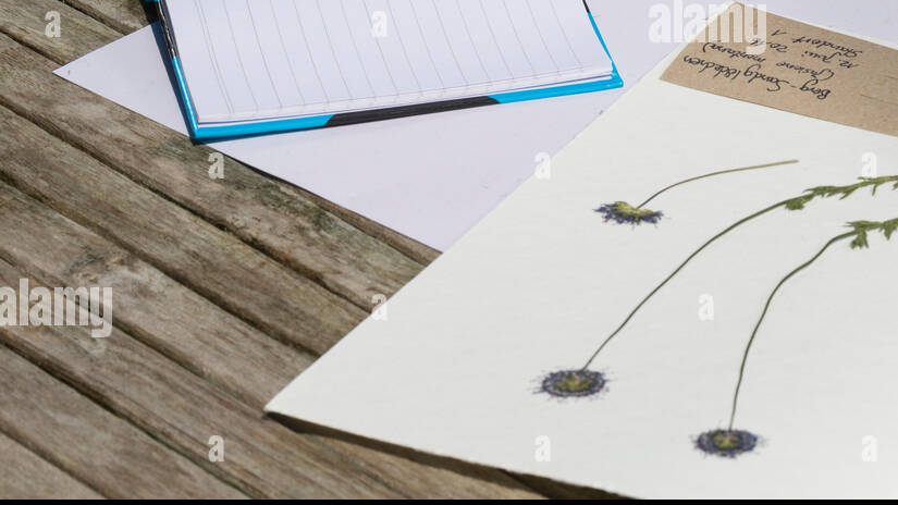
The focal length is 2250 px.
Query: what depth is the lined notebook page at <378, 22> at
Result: Depth: 0.748 m.
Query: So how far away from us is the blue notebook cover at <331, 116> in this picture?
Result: 0.712 m, roughly.
